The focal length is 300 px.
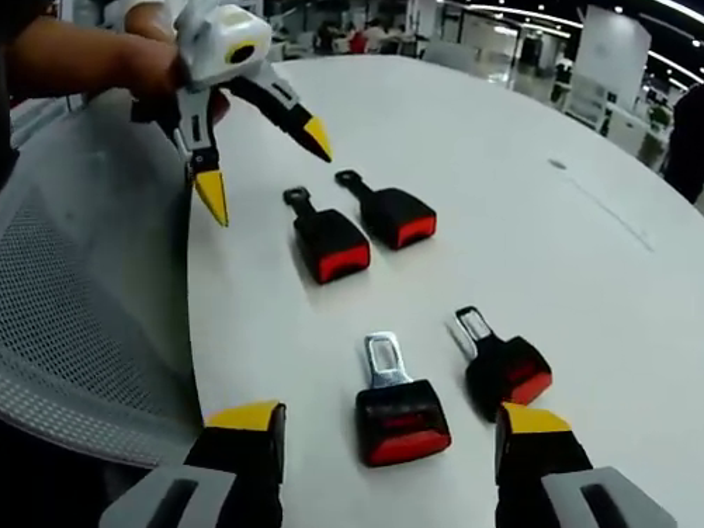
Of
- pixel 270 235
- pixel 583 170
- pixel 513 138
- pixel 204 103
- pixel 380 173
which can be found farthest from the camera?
pixel 513 138

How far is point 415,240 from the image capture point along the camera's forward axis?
28.6 centimetres

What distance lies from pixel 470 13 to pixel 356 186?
5.53 metres

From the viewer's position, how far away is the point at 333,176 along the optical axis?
14.94 inches

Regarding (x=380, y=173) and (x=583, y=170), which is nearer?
(x=380, y=173)

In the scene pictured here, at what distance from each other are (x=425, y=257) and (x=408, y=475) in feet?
0.62

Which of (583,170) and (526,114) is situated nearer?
(583,170)

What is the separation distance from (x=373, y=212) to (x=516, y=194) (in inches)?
8.81

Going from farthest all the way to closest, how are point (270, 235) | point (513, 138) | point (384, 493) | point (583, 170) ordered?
1. point (513, 138)
2. point (583, 170)
3. point (270, 235)
4. point (384, 493)

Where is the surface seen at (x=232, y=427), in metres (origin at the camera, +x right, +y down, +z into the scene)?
(-0.040, 0.053, 0.081)

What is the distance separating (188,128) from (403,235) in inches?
8.66

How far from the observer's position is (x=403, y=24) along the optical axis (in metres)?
4.09

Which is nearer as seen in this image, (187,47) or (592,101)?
(187,47)

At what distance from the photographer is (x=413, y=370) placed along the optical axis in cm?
19.8

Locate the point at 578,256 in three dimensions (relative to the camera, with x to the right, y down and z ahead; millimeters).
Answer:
(263, -9, 276)

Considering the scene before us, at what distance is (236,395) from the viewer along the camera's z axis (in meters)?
0.18

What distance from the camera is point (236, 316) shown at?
230mm

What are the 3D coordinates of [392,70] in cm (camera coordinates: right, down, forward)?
(15.2, -79.8, 103.8)

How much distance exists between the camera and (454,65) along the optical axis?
1424mm

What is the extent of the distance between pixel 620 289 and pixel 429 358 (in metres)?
0.26

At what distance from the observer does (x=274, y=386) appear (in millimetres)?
189

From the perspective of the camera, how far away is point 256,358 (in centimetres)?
20.4

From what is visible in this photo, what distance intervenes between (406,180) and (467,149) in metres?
0.18
